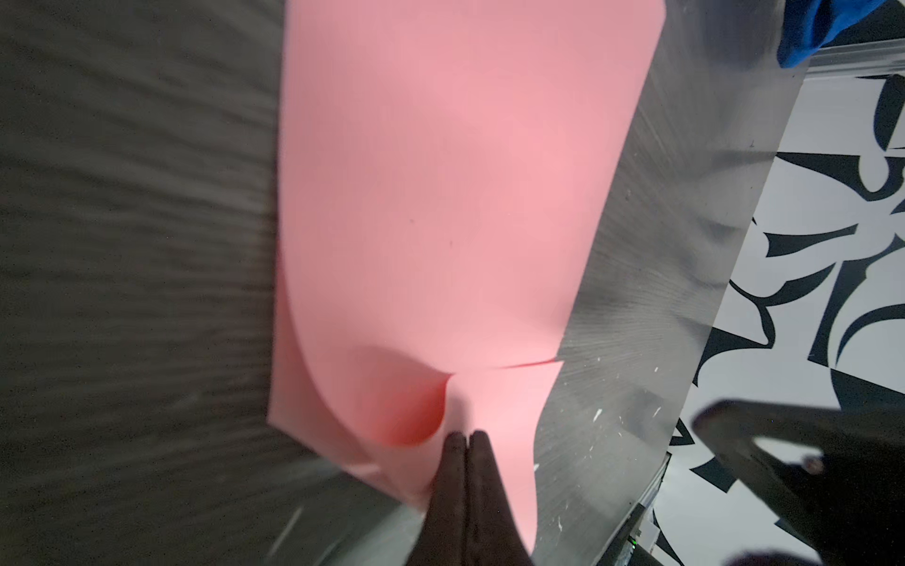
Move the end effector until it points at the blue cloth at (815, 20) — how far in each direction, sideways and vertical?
right: 26.0 cm; up: 13.8 cm
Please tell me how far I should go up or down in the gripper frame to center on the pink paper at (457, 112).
up: 8.6 cm
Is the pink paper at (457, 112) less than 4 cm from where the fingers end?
no
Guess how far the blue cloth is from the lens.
22.8 cm
